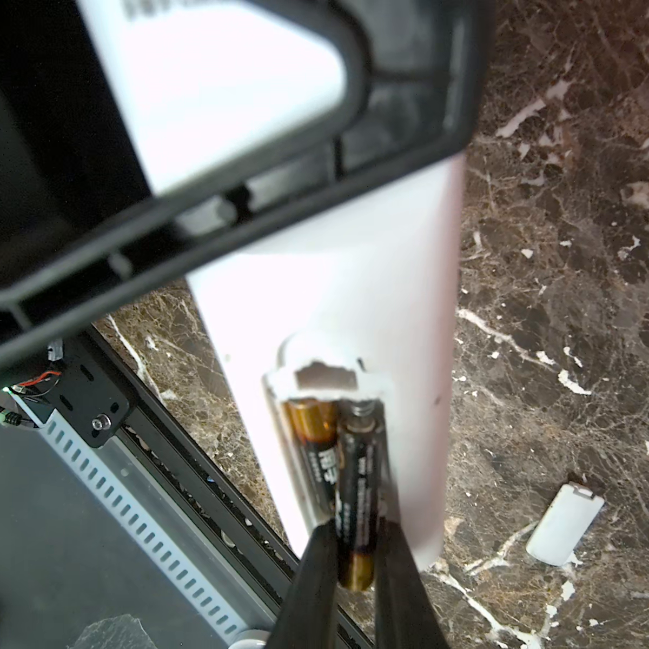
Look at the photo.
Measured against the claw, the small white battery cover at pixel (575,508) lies right.
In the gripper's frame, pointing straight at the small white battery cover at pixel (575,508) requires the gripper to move down.
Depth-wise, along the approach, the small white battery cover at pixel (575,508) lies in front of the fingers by 4 inches.
